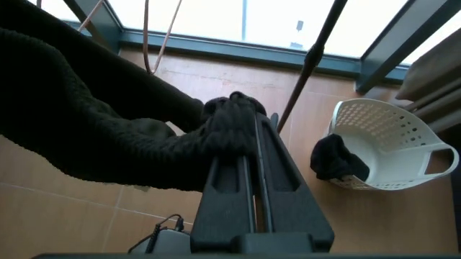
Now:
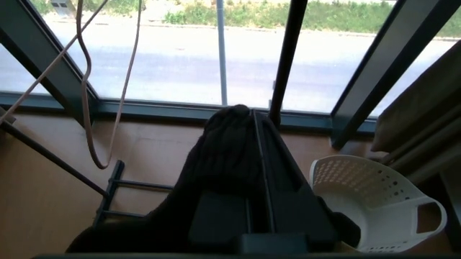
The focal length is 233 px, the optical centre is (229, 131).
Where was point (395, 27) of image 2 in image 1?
out of view
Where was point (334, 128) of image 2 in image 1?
[362, 72]
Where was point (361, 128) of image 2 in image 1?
[390, 75]
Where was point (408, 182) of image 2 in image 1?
[428, 129]
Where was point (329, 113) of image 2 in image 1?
[359, 57]
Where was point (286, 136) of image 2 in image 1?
[310, 77]
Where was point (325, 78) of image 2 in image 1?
[364, 16]
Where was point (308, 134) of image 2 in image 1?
[333, 77]
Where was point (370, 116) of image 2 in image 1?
[402, 63]
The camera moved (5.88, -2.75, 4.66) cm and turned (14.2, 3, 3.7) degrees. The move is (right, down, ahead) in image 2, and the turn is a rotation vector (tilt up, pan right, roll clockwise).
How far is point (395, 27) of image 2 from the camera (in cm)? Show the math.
Match in image 1: out of view, so can't triangulate
Depth by eye ~ 81.0 cm
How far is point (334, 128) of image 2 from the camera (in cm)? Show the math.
Match in image 1: (362, 72)
Lens distortion: small
With the camera's turn undone = (362, 72) rotated by (-14.2, -3, -3.7) degrees = (340, 124)
Shift in x = 340 - 334 = 6 px, too small to triangulate
Depth by eye ~ 135.6 cm
